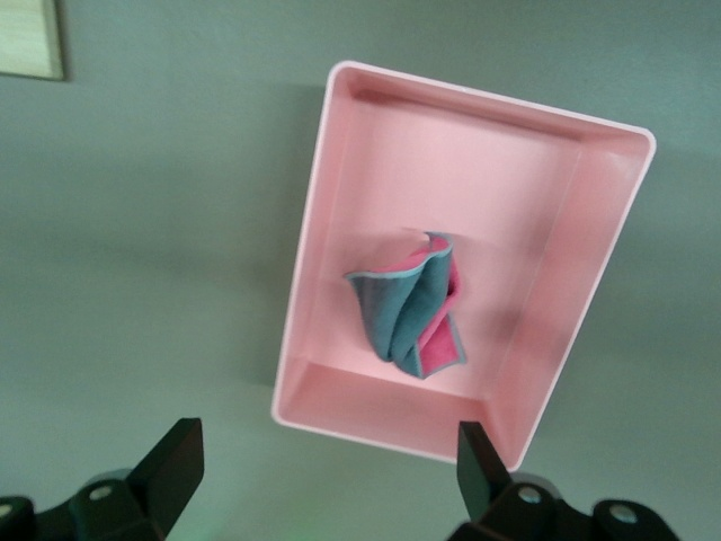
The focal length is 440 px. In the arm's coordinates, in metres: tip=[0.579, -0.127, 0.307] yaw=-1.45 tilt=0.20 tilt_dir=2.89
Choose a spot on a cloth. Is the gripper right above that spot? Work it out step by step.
Cloth: pixel (410, 308)
Spot straight below the gripper: (371, 240)
Offset right in the picture ≈ 0.039 m
Offset up in the picture ≈ -0.050 m
Picture right, in the arm's axes = (cos(yaw), sin(yaw)) = (cos(-1.45), sin(-1.45)) = (0.121, -0.993)
Picture up, in the arm's axes = (-sin(yaw), cos(yaw)) = (0.993, 0.121)
Move = offset right × picture right + offset up × picture up = 0.039 × (0.121, -0.993) + (-0.050) × (0.993, 0.121) = (-0.045, -0.045) m
Target = tip + move = (0.579, -0.127) + (-0.045, -0.045) = (0.534, -0.172) m
Distance to move = √((-0.045)² + (-0.045)²) = 0.064 m
Lined up (within 0.02 m)? 0.064 ≥ 0.02, so no
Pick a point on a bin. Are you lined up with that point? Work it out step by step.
Bin: pixel (586, 242)
Spot straight below the gripper: (371, 240)
Offset right in the picture ≈ 0.189 m
Offset up in the picture ≈ 0.014 m
Picture right, in the arm's axes = (cos(yaw), sin(yaw)) = (cos(-1.45), sin(-1.45)) = (0.121, -0.993)
Picture up, in the arm's axes = (-sin(yaw), cos(yaw)) = (0.993, 0.121)
Move = offset right × picture right + offset up × picture up = 0.189 × (0.121, -0.993) + 0.014 × (0.993, 0.121) = (0.037, -0.186) m
Target = tip + move = (0.579, -0.127) + (0.037, -0.186) = (0.616, -0.313) m
Distance to move = √(0.037² + (-0.186)²) = 0.190 m
Lined up (within 0.02 m)? 0.190 ≥ 0.02, so no
